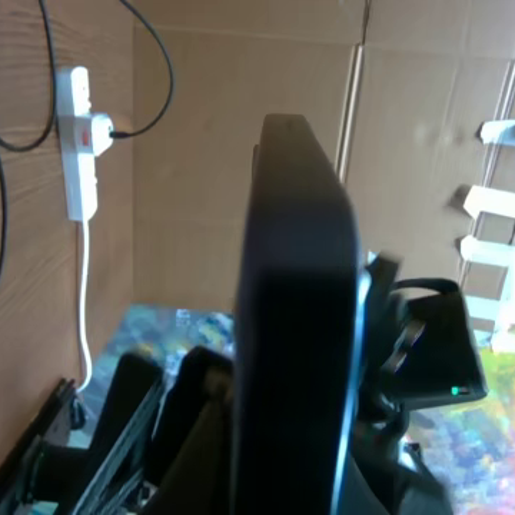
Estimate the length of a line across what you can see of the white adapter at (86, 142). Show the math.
Actual size ≈ 20.8 cm
Edges: (79, 66), (93, 214)
Size in the image = √((93 - 79)² + (214 - 66)²) = 149 px
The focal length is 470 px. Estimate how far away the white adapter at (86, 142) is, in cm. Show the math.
Distance from the camera = focal length × actual size / size in the image = 470 × 20.8 / 149 = 65.6 cm
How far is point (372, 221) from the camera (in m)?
1.020
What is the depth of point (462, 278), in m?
1.060
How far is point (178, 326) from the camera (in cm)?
115.6
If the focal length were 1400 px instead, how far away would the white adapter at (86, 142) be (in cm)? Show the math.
Distance from the camera = focal length × actual size / size in the image = 1400 × 20.8 / 149 = 195.4 cm
